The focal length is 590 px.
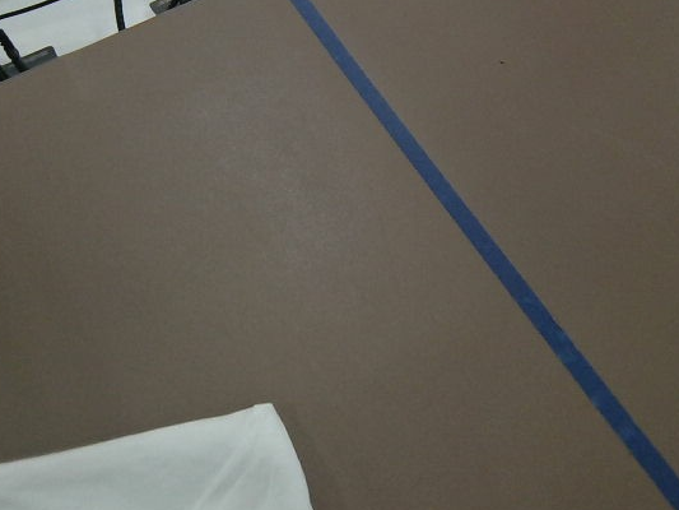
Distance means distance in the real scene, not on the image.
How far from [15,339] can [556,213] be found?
264 mm

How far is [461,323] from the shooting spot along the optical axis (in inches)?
10.65

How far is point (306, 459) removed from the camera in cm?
24.5

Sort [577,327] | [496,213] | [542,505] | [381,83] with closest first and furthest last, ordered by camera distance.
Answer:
[542,505]
[577,327]
[496,213]
[381,83]

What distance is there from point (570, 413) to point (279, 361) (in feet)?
0.418

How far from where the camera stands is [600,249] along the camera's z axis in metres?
0.286

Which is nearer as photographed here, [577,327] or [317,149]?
[577,327]

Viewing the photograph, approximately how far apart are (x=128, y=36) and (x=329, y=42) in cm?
11.9

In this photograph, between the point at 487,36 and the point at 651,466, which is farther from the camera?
the point at 487,36

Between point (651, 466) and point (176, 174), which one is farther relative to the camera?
point (176, 174)

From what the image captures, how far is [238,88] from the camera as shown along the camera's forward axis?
328mm

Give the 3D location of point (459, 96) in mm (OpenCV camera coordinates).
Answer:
(66, -87, 326)

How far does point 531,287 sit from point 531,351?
0.031m

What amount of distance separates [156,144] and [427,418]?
0.643ft

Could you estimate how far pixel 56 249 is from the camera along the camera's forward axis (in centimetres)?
28.6

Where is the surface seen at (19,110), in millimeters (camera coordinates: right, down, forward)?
(-176, -80, 321)

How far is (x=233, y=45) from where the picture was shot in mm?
341

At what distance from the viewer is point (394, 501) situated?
238 millimetres

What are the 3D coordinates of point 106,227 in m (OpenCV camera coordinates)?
(-0.116, -0.014, 0.291)

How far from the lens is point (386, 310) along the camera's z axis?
273 mm

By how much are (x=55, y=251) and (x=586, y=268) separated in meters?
0.256

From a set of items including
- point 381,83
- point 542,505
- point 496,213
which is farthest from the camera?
point 381,83

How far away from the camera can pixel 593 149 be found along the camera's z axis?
311 mm
